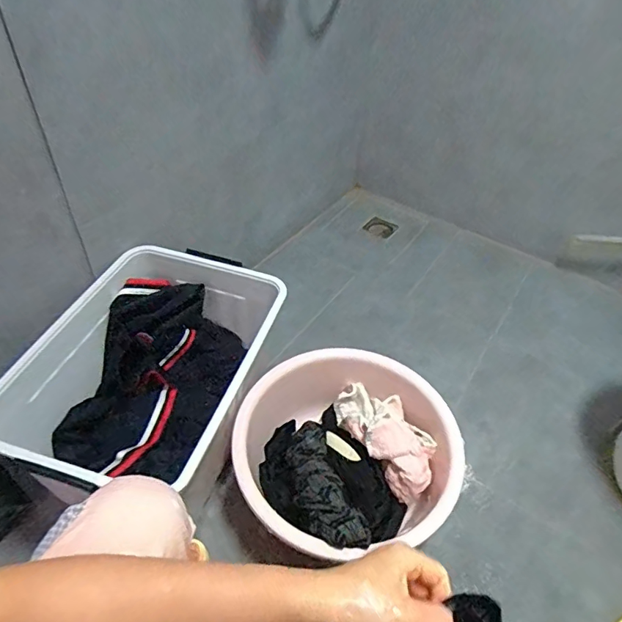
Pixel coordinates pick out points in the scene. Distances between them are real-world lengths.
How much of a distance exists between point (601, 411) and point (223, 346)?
0.822 m

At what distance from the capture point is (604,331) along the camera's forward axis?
1.192 meters

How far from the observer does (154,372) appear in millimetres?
913

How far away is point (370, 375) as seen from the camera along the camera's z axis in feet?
3.080

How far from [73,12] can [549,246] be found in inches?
49.58

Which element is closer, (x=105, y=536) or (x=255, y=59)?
(x=105, y=536)

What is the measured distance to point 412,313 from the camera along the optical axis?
1236mm

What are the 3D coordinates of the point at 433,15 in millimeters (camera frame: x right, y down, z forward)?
(307, -737, 1182)

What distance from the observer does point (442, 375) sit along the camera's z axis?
3.613 feet

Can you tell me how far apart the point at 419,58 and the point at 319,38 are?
1.047ft

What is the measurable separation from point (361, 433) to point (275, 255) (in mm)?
629

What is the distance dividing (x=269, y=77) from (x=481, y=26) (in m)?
0.551

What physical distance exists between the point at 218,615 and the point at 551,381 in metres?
0.979

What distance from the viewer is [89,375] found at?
32.51 inches

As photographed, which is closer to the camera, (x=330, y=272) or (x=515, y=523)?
(x=515, y=523)

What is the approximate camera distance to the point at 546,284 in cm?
131.7

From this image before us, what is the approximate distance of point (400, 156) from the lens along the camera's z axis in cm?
145.8

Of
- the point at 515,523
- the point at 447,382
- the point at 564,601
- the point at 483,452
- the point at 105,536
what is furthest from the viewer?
the point at 447,382

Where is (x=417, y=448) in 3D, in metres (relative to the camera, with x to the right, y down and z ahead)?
(0.188, 0.242, 0.835)

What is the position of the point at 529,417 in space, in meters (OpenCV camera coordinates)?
(0.474, 0.231, 1.024)

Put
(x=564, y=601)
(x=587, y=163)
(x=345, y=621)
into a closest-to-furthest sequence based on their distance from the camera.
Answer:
1. (x=345, y=621)
2. (x=564, y=601)
3. (x=587, y=163)

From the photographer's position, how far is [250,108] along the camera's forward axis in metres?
1.065

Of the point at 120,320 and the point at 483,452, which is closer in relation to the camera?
the point at 120,320
